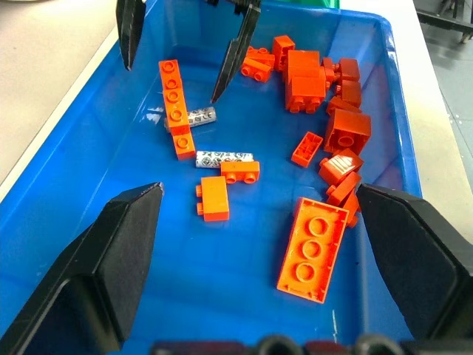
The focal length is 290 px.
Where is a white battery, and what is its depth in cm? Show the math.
Position in the image: (205, 159)
Edges: (196, 159), (253, 159)
Apparent size = 253 − 196 = 57 px
Physical size ≈ 4.4 cm
Distance = focal length × physical size ÷ apparent size = 290 × 4.4 ÷ 57 = 22.4 cm
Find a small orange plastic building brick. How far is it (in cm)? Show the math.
Position in the image: (319, 225)
Edges: (299, 295), (324, 204)
Apparent size = √((324 − 299)² + (295 − 204)²) = 94 px
Physical size ≈ 5.8 cm
Distance = focal length × physical size ÷ apparent size = 290 × 5.8 ÷ 94 = 17.9 cm
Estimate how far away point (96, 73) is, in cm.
21.0
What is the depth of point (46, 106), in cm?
27.0
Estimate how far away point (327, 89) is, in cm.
28.6
